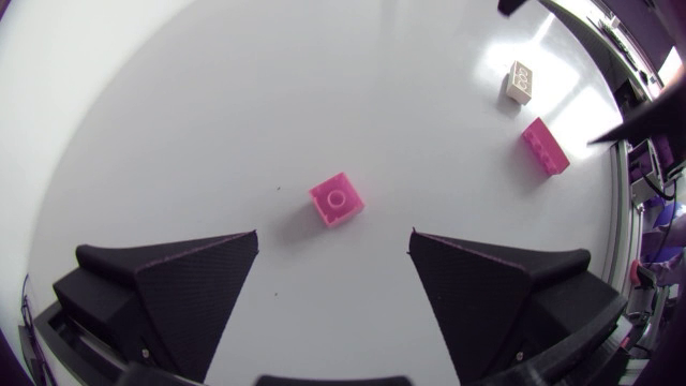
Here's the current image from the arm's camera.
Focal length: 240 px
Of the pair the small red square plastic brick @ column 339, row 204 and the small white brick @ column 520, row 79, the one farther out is the small white brick.
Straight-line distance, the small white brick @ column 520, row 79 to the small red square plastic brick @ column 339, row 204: 11 inches.
